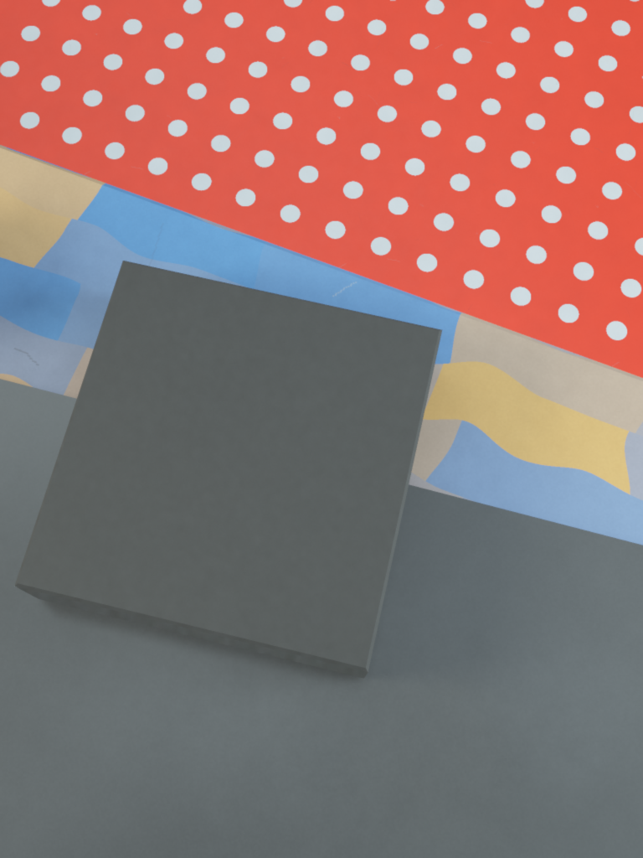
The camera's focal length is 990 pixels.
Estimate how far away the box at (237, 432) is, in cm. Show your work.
Actual size ≈ 9.4 cm
Opposite edges: (189, 635), (270, 293)
Apparent size = √((270 − 189)² + (635 − 293)²) = 351 px
Distance from the camera = focal length × actual size ÷ apparent size = 990 × 9.4 ÷ 351 = 26.5 cm
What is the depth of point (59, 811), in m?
0.26
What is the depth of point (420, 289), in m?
1.15
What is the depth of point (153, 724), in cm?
26.1
